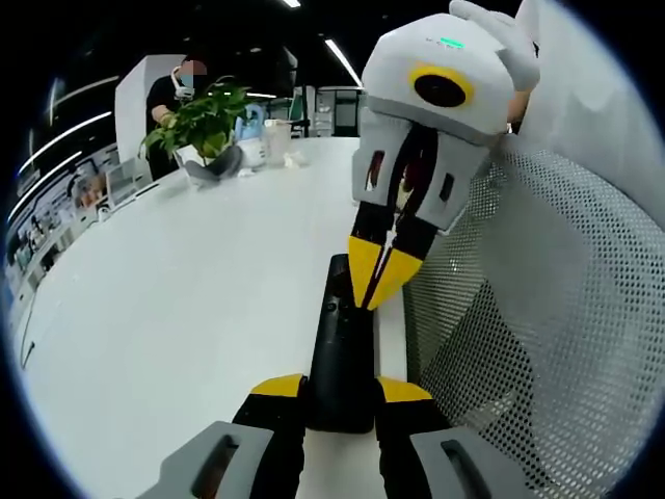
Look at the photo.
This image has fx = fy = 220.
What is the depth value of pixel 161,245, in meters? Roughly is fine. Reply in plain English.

The camera is 0.25 m from pixel 161,245.

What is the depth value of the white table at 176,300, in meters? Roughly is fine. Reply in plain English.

The camera is 0.17 m from the white table at 176,300.

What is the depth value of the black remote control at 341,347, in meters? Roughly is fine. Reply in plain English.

The camera is 0.13 m from the black remote control at 341,347.

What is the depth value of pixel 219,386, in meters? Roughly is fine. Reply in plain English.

The camera is 0.12 m from pixel 219,386.

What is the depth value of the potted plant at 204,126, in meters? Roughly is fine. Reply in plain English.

The camera is 0.41 m from the potted plant at 204,126.

